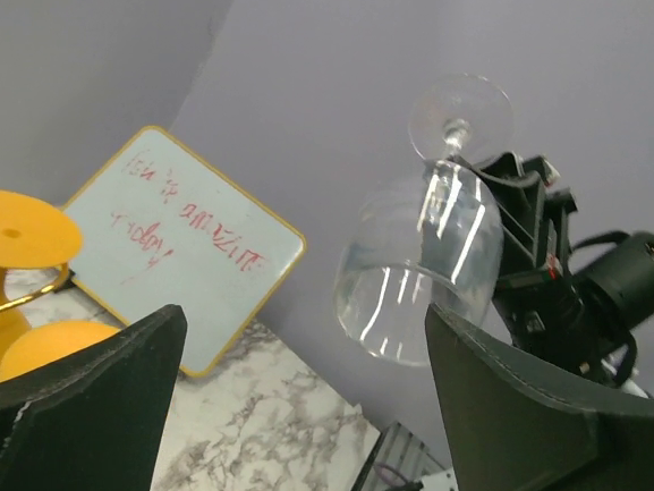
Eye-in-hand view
Operator: Between pixel <268, 82> and pixel <455, 357>, what's closest to the camera?
Robot: pixel <455, 357>
Operator: Let me know the depth of pixel <154, 68>. Measure in cm. Round it.
Robot: 80 cm
Operator: Is pixel <480, 147> set back farther from the camera than pixel <228, 391>? Return a boolean.
Robot: false
Operator: What distance is pixel <202, 102> from the camera at, in cm? Round it.
Robot: 91 cm
Operator: How far back from the lens is pixel <480, 345>, in cm? Round it.
Robot: 11 cm
Operator: Tell me the distance between pixel <480, 345> and pixel <202, 102>. Measure in cm. Round it.
Robot: 91 cm
